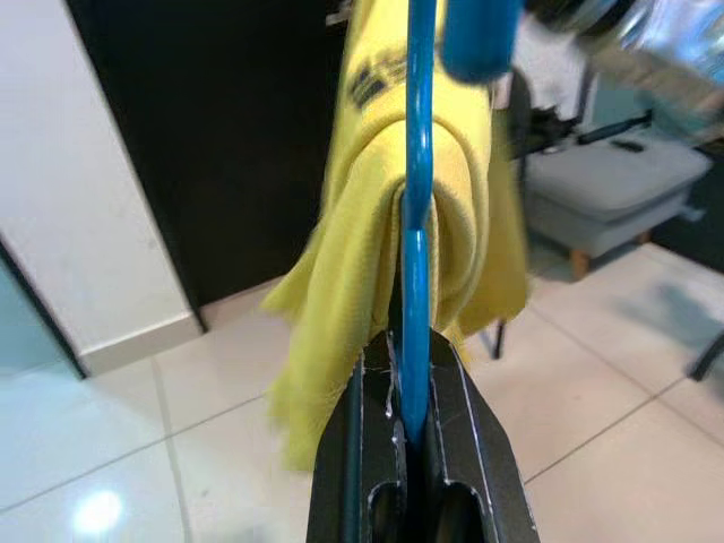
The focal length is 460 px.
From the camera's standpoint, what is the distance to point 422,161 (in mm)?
79

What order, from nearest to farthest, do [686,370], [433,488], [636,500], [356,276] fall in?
1. [433,488]
2. [356,276]
3. [636,500]
4. [686,370]

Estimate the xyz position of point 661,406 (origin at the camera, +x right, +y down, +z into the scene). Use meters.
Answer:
(0.660, 0.307, 1.002)

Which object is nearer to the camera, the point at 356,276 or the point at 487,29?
the point at 487,29

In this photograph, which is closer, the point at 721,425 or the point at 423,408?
the point at 423,408

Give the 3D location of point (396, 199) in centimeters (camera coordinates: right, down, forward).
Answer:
(0.7, -1.6, 10.3)

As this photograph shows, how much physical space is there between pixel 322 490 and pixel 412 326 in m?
0.028

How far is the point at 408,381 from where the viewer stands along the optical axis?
7.4 centimetres

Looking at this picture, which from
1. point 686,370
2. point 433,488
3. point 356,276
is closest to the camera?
point 433,488

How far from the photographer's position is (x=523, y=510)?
63mm

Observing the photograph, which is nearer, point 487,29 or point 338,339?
point 487,29

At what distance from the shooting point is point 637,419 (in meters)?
0.981

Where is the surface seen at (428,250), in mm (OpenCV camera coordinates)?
(13, -4, 96)

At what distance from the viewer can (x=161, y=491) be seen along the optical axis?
36.55 inches

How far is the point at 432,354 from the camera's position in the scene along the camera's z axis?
8.5cm

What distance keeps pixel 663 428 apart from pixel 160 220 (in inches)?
48.59

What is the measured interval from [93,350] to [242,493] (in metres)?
0.549

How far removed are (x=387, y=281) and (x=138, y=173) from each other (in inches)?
43.17

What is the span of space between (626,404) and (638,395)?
4.4 cm

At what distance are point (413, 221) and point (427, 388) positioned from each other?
2.9cm

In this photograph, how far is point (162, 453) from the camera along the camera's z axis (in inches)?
38.94

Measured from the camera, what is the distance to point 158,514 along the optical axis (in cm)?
89.6

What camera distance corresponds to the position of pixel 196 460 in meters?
0.972
